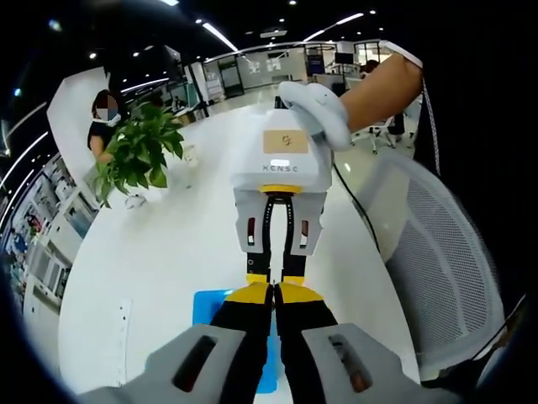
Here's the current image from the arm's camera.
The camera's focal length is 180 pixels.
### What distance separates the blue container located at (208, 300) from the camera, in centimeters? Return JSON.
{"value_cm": 26.0}

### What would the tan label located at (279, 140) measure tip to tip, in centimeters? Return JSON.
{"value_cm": 2.4}

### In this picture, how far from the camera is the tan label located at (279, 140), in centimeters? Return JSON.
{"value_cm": 9.6}

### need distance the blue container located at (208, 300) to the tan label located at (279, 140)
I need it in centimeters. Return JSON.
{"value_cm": 28.7}

